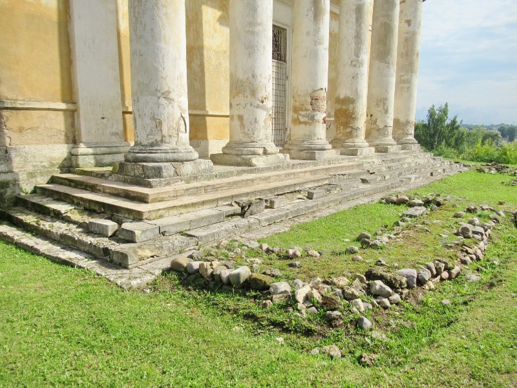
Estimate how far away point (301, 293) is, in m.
3.416
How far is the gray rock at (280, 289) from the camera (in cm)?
358.6
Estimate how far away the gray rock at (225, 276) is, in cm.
387.3
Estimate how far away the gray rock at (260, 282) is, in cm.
372.6
